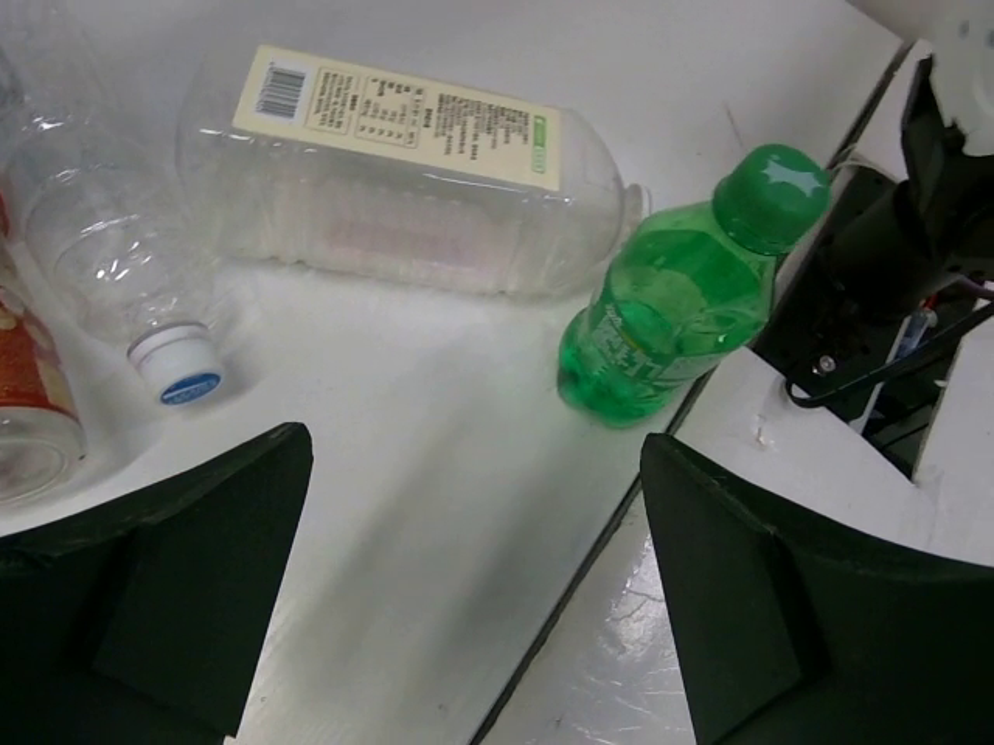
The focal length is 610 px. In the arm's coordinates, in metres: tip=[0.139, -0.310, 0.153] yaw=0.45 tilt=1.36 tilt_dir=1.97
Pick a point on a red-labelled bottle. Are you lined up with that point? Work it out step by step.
Red-labelled bottle: pixel (31, 390)
Spot straight below the gripper: (412, 552)
Error right in the picture ~ -0.141 m
Error up in the picture ~ 0.038 m
Picture right, in the arm's axes = (cos(yaw), sin(yaw)) = (cos(0.45), sin(0.45)) = (0.900, 0.435)
Picture up, in the arm's axes = (-sin(yaw), cos(yaw)) = (-0.435, 0.900)
Move = error right * picture right + error up * picture up = -0.141 * (0.900, 0.435) + 0.038 * (-0.435, 0.900) = (-0.143, -0.027) m
Target = tip + move = (0.139, -0.310) + (-0.143, -0.027) = (-0.004, -0.337) m
Length of the move = sqrt((-0.143)**2 + (-0.027)**2) = 0.146 m
Lined up (within 0.02 m)? 0.146 >= 0.02, so no
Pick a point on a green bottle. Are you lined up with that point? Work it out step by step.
Green bottle: pixel (684, 297)
Spot straight below the gripper: (412, 552)
Error right in the picture ~ 0.081 m
Error up in the picture ~ 0.073 m
Picture right, in the arm's axes = (cos(yaw), sin(yaw)) = (cos(0.45), sin(0.45)) = (0.900, 0.435)
Picture up, in the arm's axes = (-sin(yaw), cos(yaw)) = (-0.435, 0.900)
Move = error right * picture right + error up * picture up = 0.081 * (0.900, 0.435) + 0.073 * (-0.435, 0.900) = (0.041, 0.101) m
Target = tip + move = (0.139, -0.310) + (0.041, 0.101) = (0.180, -0.209) m
Length of the move = sqrt(0.041**2 + 0.101**2) = 0.109 m
Lined up (within 0.02 m)? 0.109 >= 0.02, so no
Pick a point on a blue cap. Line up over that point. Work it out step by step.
Blue cap: pixel (190, 385)
Spot straight below the gripper: (412, 552)
Error right in the picture ~ -0.097 m
Error up in the picture ~ 0.056 m
Picture right, in the arm's axes = (cos(yaw), sin(yaw)) = (cos(0.45), sin(0.45)) = (0.900, 0.435)
Picture up, in the arm's axes = (-sin(yaw), cos(yaw)) = (-0.435, 0.900)
Move = error right * picture right + error up * picture up = -0.097 * (0.900, 0.435) + 0.056 * (-0.435, 0.900) = (-0.112, 0.008) m
Target = tip + move = (0.139, -0.310) + (-0.112, 0.008) = (0.027, -0.302) m
Length of the move = sqrt((-0.112)**2 + 0.008**2) = 0.112 m
Lined up already (within 0.02 m)? 0.112 >= 0.02, so no
